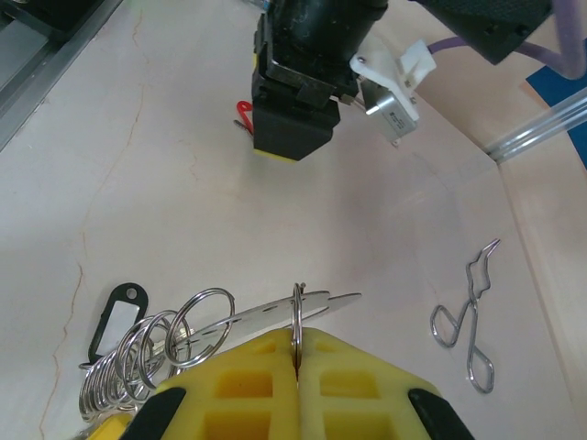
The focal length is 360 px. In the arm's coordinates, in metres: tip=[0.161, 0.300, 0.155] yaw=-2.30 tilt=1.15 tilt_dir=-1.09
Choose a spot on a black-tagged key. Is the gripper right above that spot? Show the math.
Black-tagged key: pixel (115, 321)
Where the gripper would land: (132, 394)
Offset right in the image: about -0.019 m
Offset up in the image: about 0.036 m
Image right, in the arm's axes = (cos(yaw), sin(yaw)) = (cos(-2.30), sin(-2.30)) = (-0.666, -0.746)
Image up, in the arm's axes = (-sin(yaw), cos(yaw)) = (0.746, -0.666)
Move = offset right * image right + offset up * image up = -0.019 * (-0.666, -0.746) + 0.036 * (0.746, -0.666) = (0.040, -0.010) m
New position = tip + move = (0.161, 0.300) + (0.040, -0.010) = (0.201, 0.290) m
Distance to move = sqrt(0.040^2 + (-0.010)^2) = 0.041 m
Lined up (within 0.02 m)? 0.041 >= 0.02, so no
